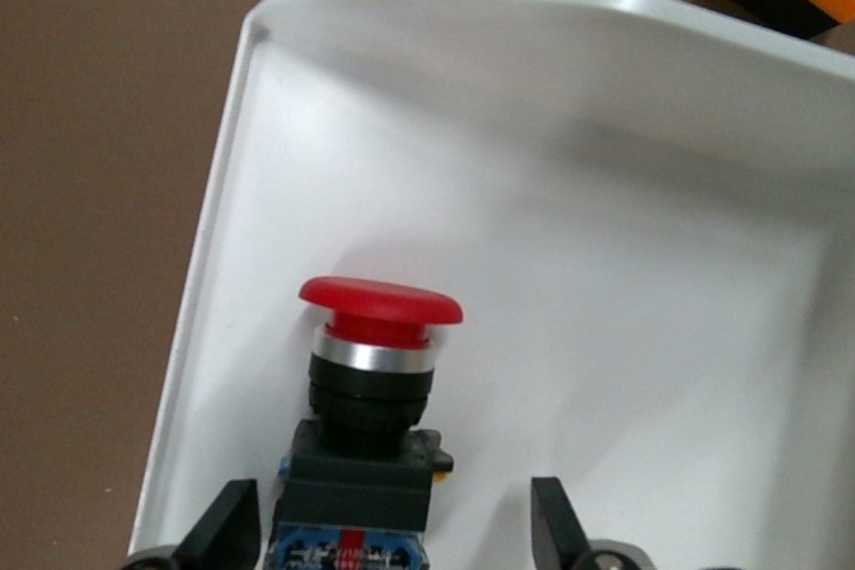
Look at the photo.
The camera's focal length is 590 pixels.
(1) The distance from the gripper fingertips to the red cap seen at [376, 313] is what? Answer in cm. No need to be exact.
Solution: The Euclidean distance from the gripper fingertips to the red cap seen at [376, 313] is 7 cm.
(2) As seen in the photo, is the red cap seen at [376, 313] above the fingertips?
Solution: Yes.
